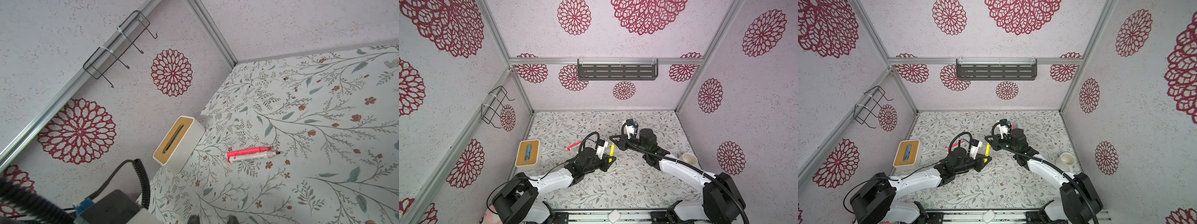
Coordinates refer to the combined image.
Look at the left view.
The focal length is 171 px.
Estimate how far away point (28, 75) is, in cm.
47.2
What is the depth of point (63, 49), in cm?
50.0
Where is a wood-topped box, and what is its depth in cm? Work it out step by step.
Pixel: (180, 141)
Edges: (164, 167), (195, 119)
Size in pixels = sqrt((195 - 164)^2 + (167 - 119)^2) = 57 px
True size ≈ 17.4 cm
Distance = focal length * true size / size in pixels = 171 * 17.4 / 57 = 52.2 cm
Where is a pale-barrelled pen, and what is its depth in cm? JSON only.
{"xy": [251, 158], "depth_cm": 39.1}
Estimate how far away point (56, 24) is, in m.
0.480
